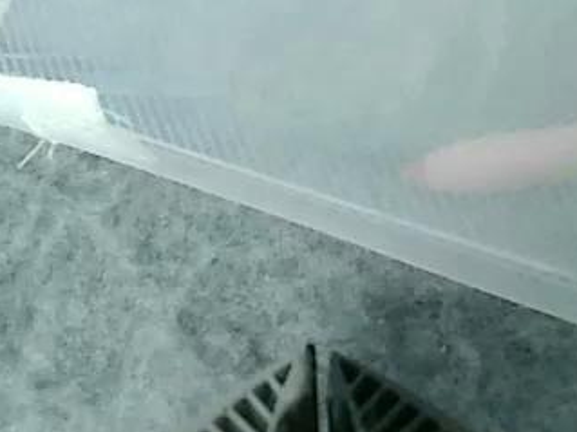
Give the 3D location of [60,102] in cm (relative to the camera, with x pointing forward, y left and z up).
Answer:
(17.9, 4.6, 2.3)

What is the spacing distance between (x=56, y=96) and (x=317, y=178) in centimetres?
5.8

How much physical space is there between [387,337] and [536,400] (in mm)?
30

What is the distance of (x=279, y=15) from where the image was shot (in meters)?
0.172

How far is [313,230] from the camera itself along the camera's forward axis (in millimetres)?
161

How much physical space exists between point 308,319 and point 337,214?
0.069 ft

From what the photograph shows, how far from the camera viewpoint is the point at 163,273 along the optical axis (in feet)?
0.546

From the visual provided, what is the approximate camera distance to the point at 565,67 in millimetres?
153

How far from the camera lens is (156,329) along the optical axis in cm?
16.4

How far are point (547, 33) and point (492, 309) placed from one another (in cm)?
5.5

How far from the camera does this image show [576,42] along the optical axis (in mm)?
154

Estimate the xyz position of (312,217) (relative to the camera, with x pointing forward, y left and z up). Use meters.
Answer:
(0.161, -0.005, 0.000)

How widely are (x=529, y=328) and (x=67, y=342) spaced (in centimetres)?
9.1

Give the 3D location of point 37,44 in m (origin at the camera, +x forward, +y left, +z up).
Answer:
(0.185, 0.052, 0.036)

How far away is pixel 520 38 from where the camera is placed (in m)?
0.157

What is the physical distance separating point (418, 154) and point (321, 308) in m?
0.035

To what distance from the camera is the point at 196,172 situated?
169 millimetres

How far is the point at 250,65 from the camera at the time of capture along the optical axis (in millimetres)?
171
